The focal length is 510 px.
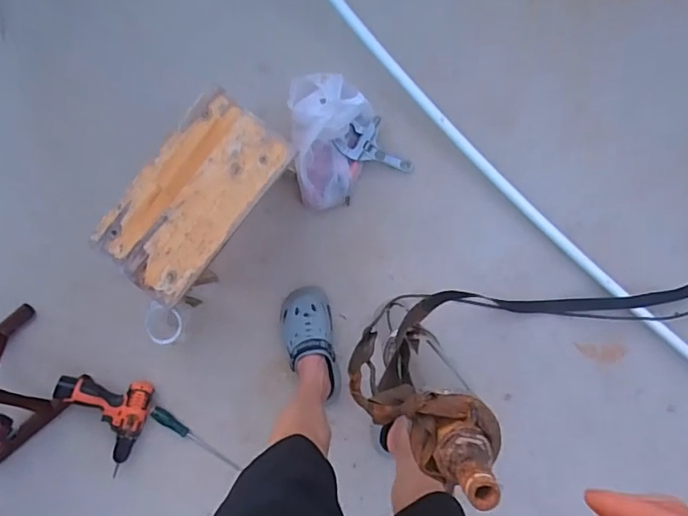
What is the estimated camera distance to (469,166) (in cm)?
106.5

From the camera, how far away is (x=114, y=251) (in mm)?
851

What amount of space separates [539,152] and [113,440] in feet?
3.59

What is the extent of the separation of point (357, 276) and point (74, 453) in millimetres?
697

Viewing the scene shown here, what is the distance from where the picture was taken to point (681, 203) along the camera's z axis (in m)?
1.15

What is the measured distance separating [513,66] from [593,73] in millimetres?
189

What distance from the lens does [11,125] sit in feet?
3.61

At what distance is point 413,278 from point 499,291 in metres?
0.19

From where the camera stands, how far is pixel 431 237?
1108mm

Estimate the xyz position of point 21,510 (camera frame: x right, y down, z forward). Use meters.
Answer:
(-0.671, 0.526, 1.067)

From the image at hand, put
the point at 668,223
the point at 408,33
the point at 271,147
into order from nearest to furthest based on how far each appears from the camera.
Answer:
the point at 271,147 → the point at 408,33 → the point at 668,223

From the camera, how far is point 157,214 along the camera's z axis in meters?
0.86

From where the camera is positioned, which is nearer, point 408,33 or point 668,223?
point 408,33

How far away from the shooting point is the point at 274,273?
3.582 feet

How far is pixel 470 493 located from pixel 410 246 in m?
0.75

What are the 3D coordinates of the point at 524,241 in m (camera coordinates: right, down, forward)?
(0.384, -0.035, 1.089)

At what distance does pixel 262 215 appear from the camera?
106.9 cm

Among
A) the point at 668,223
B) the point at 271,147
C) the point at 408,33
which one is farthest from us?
the point at 668,223

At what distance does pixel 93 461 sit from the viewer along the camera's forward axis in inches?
42.09

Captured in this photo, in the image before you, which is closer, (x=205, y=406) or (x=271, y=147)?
(x=271, y=147)

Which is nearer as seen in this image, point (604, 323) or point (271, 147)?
point (271, 147)

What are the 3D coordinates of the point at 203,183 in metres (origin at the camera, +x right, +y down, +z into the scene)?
(-0.235, -0.126, 0.859)

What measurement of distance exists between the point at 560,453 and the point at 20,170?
1.33 m
